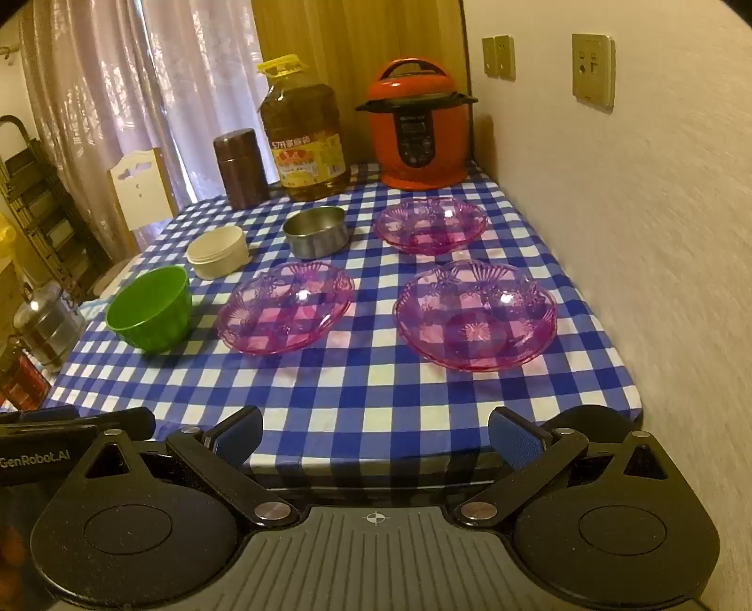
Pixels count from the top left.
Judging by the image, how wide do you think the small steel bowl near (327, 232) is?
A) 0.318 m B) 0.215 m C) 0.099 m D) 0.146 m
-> C
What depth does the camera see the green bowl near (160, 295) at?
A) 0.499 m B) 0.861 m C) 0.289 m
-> A
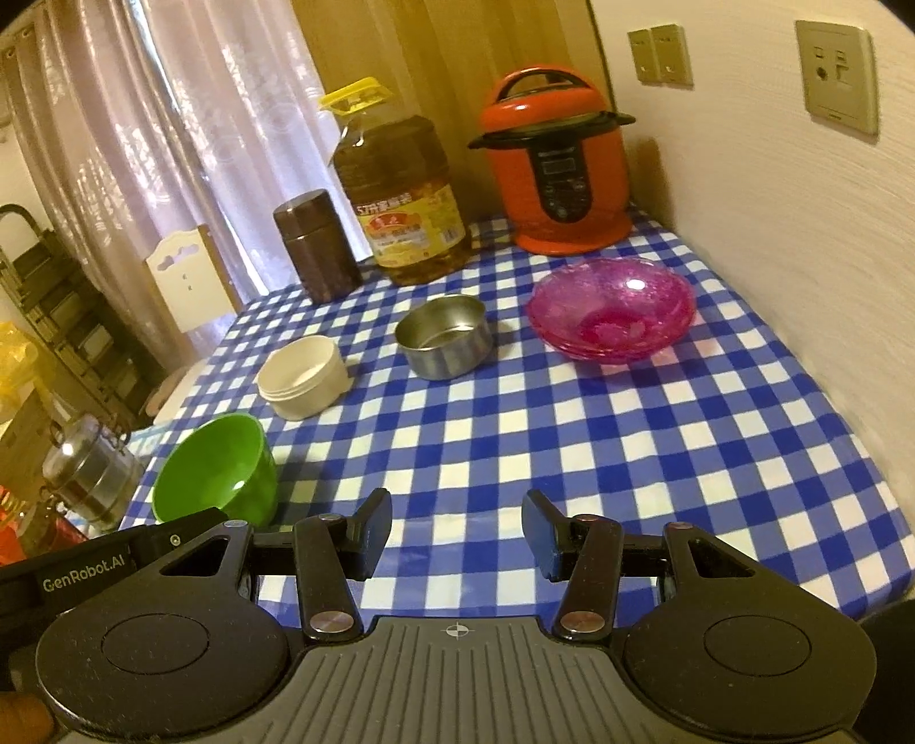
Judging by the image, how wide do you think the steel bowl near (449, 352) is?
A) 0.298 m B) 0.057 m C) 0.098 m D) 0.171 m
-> C
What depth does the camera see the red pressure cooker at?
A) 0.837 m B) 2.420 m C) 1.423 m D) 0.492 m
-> D
